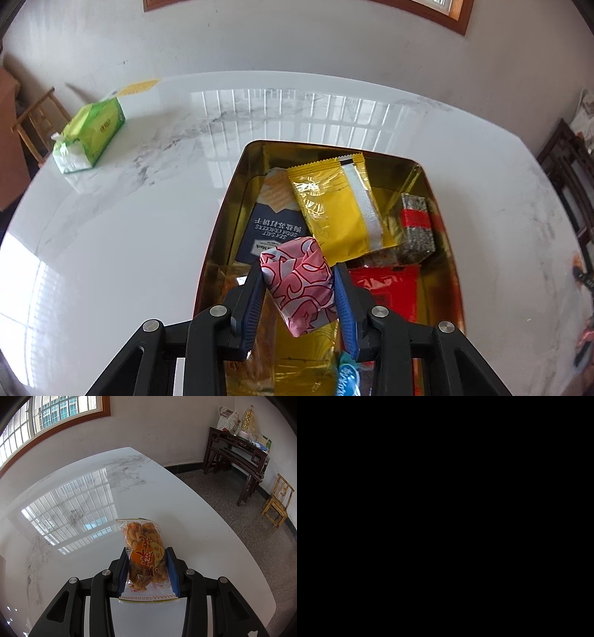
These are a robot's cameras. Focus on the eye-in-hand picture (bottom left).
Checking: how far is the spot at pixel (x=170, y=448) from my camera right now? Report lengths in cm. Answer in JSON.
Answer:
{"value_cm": 117.2}
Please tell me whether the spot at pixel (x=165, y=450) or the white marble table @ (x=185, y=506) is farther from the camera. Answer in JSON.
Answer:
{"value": "spot at pixel (x=165, y=450)"}
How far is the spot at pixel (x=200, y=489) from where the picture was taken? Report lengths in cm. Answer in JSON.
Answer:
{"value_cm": 129.5}
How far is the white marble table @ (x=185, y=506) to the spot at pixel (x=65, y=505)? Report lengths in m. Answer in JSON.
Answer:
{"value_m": 0.233}
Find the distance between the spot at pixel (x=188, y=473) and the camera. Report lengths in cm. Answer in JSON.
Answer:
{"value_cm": 156.2}
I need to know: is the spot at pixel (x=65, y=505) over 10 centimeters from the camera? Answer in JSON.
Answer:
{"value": true}
